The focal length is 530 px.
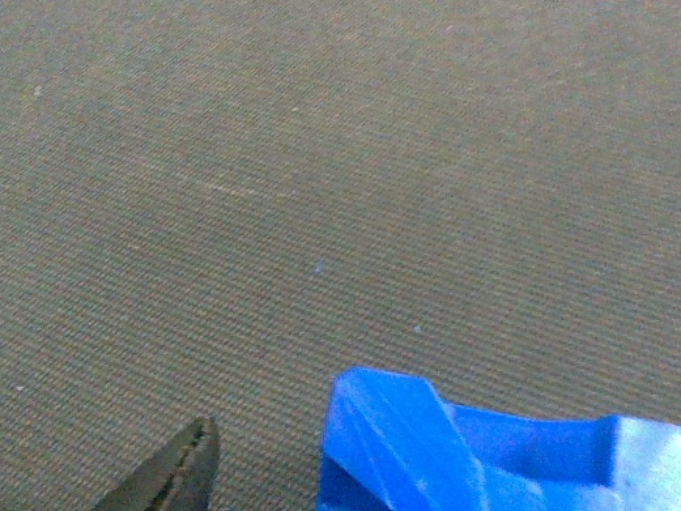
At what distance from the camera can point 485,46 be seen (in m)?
0.196

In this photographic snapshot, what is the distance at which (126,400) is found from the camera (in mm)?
135

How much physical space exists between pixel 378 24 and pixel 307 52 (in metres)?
0.030

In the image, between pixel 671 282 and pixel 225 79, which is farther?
pixel 225 79

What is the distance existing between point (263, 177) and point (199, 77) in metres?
0.052

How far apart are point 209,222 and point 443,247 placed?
0.072 metres

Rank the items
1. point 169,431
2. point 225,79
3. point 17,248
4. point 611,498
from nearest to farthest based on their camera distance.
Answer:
1. point 611,498
2. point 169,431
3. point 17,248
4. point 225,79

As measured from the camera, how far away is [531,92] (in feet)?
0.603

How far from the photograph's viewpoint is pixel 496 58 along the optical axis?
0.633 ft

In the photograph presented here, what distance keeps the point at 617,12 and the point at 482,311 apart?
140 mm

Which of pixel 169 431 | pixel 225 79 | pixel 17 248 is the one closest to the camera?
pixel 169 431

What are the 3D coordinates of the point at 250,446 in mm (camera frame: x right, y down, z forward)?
(-22, 47, 126)

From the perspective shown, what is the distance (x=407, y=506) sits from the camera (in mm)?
65

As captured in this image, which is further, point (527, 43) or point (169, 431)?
point (527, 43)

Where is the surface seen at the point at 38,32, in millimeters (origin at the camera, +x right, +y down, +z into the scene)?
(-118, -88, 207)

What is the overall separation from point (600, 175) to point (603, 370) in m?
0.064

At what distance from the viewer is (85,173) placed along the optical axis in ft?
0.569

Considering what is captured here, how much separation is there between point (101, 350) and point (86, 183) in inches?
2.34

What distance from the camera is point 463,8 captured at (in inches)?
8.08

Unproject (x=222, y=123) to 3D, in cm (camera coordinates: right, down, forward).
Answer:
(-4.0, -4.5, 18.2)

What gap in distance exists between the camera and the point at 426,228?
0.157 meters

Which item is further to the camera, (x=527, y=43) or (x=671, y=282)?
(x=527, y=43)

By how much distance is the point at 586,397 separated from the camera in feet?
0.425
